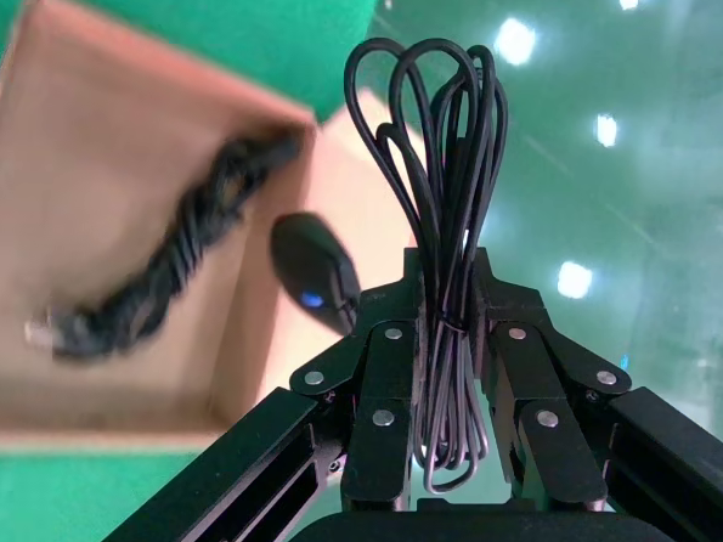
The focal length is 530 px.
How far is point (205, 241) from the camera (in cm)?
36.9
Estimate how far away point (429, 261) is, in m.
0.143
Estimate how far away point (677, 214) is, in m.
2.017
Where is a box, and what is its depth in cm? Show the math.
Pixel: (113, 112)
Edges: (112, 448), (229, 74)
Span in pixels = sqrt((229 - 112)**2 + (448 - 74)**2) = 392 px
Real span ~ 24.3 cm
Depth = focal length * real span / span in pixels = 530 * 24.3 / 392 = 32.9 cm
